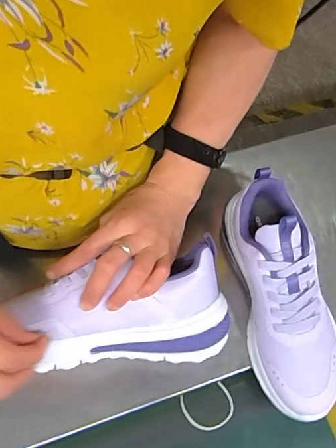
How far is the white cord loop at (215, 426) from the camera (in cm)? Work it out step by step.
Opposite edges: (184, 417), (233, 399)
Actual size ~ 5.6 cm
Apparent size = sqrt((233 - 184)**2 + (417 - 399)**2) = 52 px
Focal length ~ 410 px
Depth = focal length * actual size / apparent size = 410 * 5.6 / 52 = 44.2 cm
